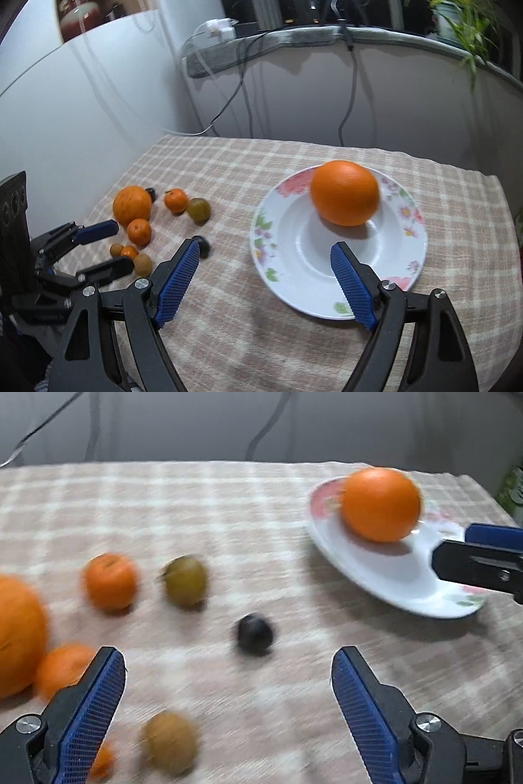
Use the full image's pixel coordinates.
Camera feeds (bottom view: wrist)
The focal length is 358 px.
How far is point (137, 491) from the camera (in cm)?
32.4
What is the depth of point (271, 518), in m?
0.32
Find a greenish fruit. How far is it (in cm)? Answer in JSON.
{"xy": [187, 581], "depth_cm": 21.9}
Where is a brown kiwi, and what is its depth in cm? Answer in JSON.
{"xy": [170, 743], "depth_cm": 14.3}
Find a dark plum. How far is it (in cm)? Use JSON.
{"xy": [255, 635], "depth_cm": 20.4}
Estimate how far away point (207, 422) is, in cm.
51.5
